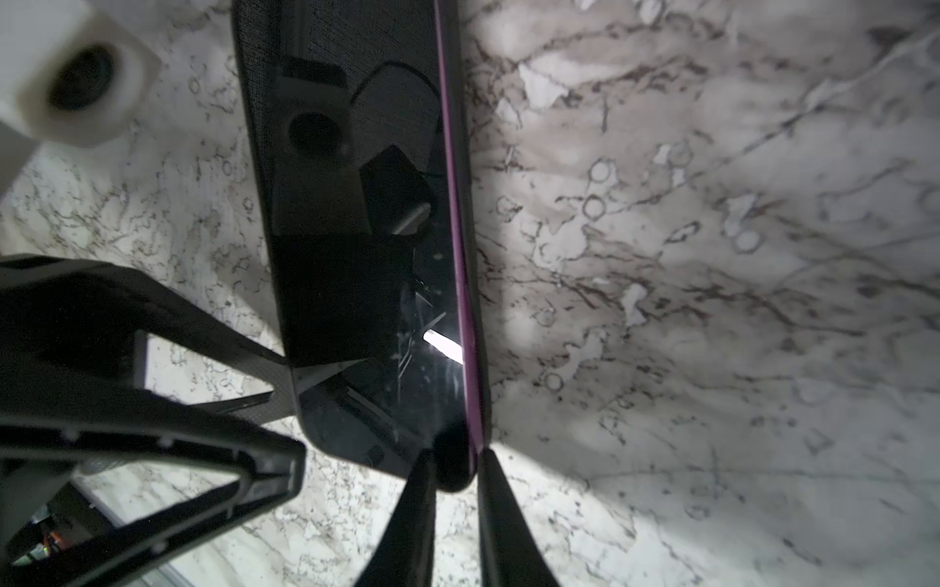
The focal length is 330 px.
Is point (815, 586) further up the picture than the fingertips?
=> No.
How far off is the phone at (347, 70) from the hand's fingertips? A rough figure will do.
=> Approximately 11 cm.
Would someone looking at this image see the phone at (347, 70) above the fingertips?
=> Yes.
